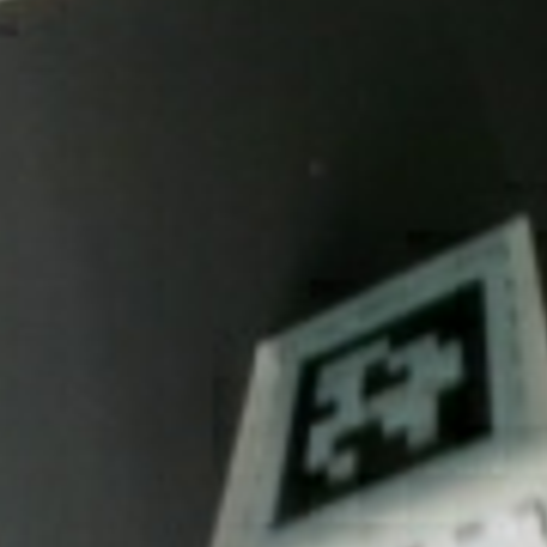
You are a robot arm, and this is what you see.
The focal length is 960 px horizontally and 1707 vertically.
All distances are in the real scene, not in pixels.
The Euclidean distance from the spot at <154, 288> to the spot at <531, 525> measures two inches.
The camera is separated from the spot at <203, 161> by four inches.
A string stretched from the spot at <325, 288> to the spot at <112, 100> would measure one inch.
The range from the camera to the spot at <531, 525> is three inches.
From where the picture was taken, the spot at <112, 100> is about four inches away.
